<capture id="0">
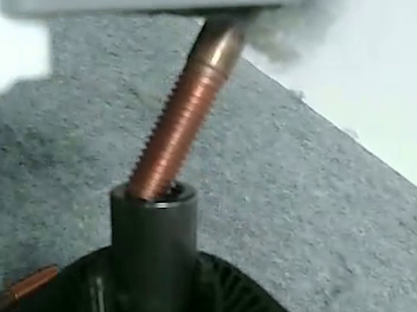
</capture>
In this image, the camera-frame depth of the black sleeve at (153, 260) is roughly 4.5 inches.
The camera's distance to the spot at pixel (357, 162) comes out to 17.9 inches.
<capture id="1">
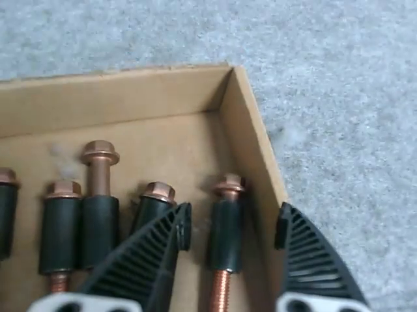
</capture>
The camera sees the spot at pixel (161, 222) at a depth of 4.5 inches.
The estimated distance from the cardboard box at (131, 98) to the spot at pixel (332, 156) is 5.4 inches.
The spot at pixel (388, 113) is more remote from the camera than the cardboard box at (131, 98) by 2.0 inches.
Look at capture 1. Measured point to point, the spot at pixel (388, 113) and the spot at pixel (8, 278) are 10.3 inches apart.
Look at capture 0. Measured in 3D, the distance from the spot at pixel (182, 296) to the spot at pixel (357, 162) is 14.2 inches.
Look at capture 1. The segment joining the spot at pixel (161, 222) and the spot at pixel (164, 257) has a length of 0.8 inches.
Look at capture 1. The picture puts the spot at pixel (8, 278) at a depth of 5.7 inches.
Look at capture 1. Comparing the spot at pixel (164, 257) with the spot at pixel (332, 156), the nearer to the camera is the spot at pixel (164, 257).
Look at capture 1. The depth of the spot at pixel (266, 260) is 6.3 inches.
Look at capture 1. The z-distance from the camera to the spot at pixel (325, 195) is 7.4 inches.
